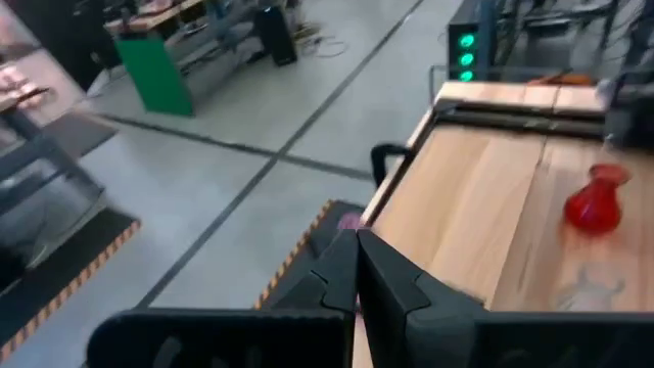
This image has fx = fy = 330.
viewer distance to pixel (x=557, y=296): 0.44 metres
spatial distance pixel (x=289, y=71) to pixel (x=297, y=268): 2.39 metres
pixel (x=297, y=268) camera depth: 1.61 metres
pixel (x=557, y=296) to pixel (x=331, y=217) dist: 1.38 metres
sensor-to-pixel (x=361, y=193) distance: 1.88 metres
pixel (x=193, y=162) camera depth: 2.56 metres
